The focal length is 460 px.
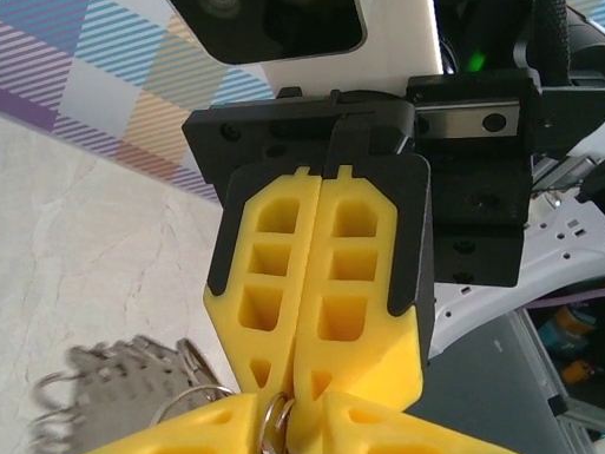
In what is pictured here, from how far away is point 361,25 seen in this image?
0.102 m

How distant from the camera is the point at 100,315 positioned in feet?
1.451

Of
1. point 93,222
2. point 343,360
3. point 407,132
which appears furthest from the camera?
point 93,222

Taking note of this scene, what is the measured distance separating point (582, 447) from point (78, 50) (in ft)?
3.093

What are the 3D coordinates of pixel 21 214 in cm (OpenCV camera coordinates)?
(-29.2, -1.4, 46.9)

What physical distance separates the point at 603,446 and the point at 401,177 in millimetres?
888

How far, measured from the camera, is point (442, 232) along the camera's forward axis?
0.489 feet

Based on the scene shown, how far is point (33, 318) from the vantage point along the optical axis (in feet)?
1.324

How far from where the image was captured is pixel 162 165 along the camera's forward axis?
0.689m

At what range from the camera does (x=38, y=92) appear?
600mm

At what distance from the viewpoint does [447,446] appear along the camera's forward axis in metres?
0.068

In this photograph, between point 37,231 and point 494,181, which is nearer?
point 494,181

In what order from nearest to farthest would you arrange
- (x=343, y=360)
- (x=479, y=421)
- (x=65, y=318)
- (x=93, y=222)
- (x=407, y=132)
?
(x=343, y=360) → (x=407, y=132) → (x=65, y=318) → (x=93, y=222) → (x=479, y=421)

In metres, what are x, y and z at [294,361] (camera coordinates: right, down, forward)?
(-0.002, 0.029, 0.098)

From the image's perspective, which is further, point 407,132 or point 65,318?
point 65,318

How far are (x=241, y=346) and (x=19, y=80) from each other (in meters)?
0.637

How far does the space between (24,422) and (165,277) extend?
0.676 feet

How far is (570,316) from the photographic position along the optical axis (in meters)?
2.549

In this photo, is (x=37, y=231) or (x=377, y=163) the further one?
(x=37, y=231)

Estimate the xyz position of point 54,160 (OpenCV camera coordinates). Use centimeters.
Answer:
(-29.5, -7.9, 54.1)

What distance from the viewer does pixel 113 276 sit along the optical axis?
1.577 ft

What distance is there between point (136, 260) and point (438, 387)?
0.447 m
